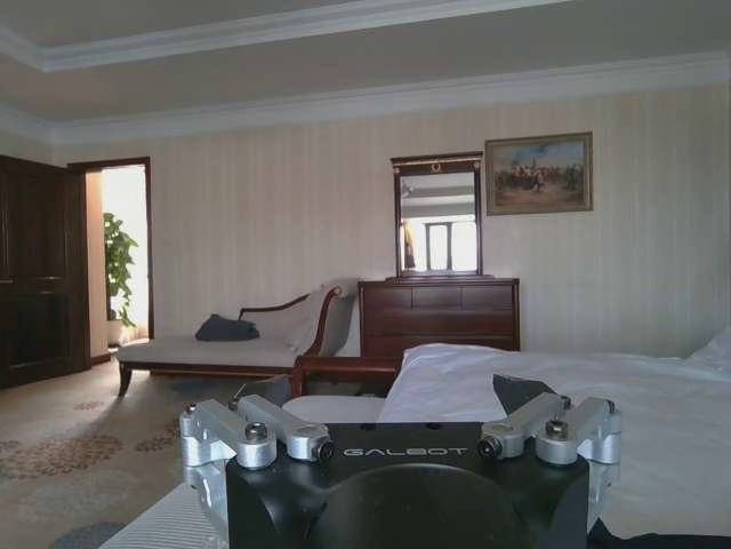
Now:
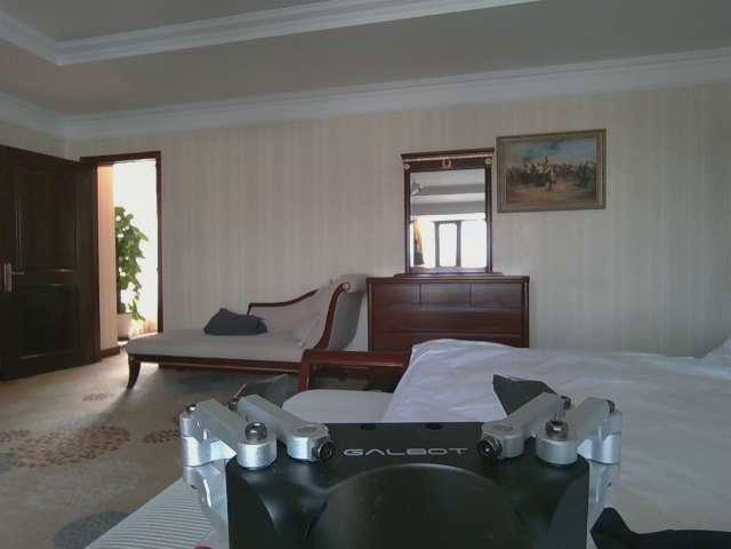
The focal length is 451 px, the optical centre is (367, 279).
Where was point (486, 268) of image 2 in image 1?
[476, 270]
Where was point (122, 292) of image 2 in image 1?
[112, 298]
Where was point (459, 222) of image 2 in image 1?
[449, 224]
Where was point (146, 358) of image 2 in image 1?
[137, 366]
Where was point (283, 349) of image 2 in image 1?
[276, 354]
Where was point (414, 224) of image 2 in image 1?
[404, 227]
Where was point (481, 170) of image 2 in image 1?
[470, 174]
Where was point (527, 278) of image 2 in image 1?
[516, 280]
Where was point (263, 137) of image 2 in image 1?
[252, 142]
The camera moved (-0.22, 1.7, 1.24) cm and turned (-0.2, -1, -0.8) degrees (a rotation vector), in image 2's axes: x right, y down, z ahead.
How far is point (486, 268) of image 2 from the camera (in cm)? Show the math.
In image 1: (476, 270)
Lens distortion: small
Without the rotation = (476, 270) rotated by (0.2, 1, 0.8) degrees = (485, 270)
Shift in y = 270 - 268 = 2 px, too small to triangulate
Estimated depth ≈ 343.1 cm
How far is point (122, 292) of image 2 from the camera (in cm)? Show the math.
In image 1: (112, 298)
Lens distortion: small
Without the rotation = (112, 298) rotated by (0.2, 1, 0.8) degrees = (122, 293)
Shift in y = 293 - 292 = 1 px, too small to triangulate
Estimated depth ≈ 489.8 cm
